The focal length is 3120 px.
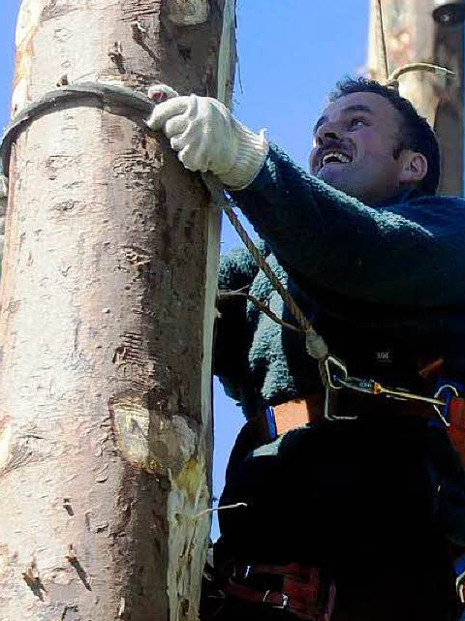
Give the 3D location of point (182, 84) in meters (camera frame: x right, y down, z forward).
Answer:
(-0.07, -0.34, 4.69)

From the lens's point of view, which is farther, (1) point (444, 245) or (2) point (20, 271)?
(1) point (444, 245)

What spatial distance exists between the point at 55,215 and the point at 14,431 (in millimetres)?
377

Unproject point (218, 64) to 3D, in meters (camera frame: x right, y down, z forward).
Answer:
(-0.02, -0.38, 4.89)

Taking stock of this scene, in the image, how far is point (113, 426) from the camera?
411 cm

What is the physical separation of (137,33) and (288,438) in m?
1.21

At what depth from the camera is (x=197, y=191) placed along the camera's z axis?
460cm

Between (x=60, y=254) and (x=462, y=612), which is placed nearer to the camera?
(x=60, y=254)

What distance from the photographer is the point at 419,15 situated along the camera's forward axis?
35.3ft

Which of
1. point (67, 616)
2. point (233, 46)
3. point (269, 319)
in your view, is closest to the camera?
point (67, 616)

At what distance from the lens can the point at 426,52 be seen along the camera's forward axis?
10.6 m

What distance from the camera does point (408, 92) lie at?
10.5 metres

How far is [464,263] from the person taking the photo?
5586 mm

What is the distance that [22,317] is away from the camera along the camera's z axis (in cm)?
430

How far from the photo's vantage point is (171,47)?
4695 millimetres

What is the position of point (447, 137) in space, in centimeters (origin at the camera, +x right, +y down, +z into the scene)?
(72, -58, 1042)

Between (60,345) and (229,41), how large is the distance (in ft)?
3.30

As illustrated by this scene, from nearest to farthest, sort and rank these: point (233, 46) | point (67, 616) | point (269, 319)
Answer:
1. point (67, 616)
2. point (233, 46)
3. point (269, 319)

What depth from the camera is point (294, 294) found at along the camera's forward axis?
596 centimetres

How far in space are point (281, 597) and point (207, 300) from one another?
2.63ft

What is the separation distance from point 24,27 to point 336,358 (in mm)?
988

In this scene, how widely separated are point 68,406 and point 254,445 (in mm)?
1653
